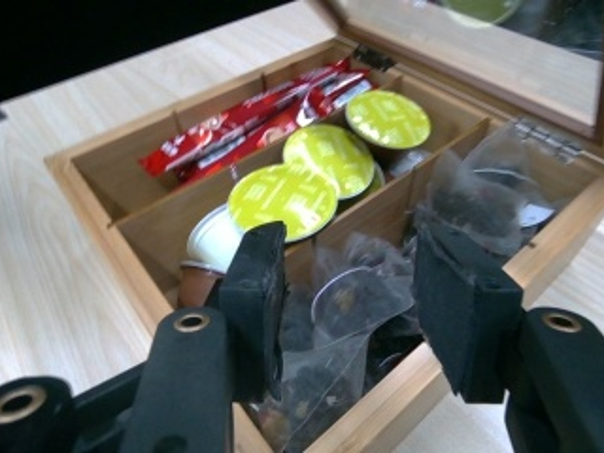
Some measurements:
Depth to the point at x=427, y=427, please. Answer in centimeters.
Around 20.1 cm.

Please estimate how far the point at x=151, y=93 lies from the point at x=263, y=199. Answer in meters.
The distance is about 0.292 m.

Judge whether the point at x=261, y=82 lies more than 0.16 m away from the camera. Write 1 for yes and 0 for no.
1

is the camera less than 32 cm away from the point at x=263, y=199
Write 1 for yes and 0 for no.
1

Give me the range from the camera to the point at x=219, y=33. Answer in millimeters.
Approximately 516 mm.

